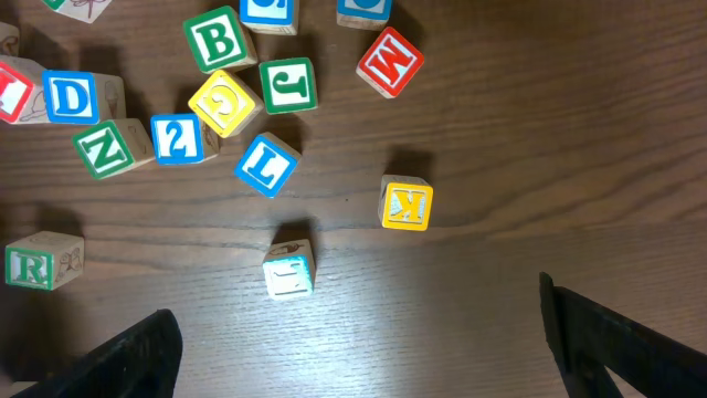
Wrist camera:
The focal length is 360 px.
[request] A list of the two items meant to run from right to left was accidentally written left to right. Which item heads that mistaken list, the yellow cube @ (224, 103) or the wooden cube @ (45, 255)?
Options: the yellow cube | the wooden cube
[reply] the wooden cube
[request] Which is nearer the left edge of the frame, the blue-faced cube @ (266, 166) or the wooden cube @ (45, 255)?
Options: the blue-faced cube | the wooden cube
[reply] the wooden cube
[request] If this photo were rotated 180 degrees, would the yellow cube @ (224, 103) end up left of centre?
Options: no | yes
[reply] no
